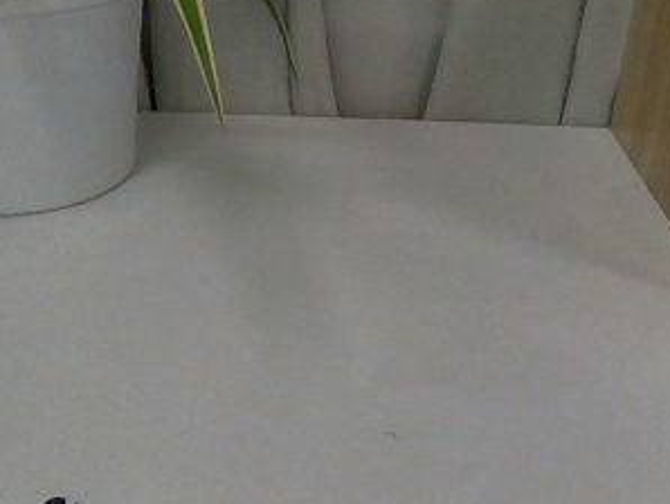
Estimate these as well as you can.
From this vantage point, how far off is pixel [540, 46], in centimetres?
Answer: 63.5 centimetres
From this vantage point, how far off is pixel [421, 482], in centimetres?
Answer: 31.9 centimetres
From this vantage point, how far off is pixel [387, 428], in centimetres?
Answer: 34.9 centimetres
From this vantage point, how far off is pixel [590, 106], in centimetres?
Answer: 65.9 centimetres
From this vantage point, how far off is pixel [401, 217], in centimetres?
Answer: 53.2 centimetres
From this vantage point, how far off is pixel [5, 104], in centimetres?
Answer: 48.0 centimetres
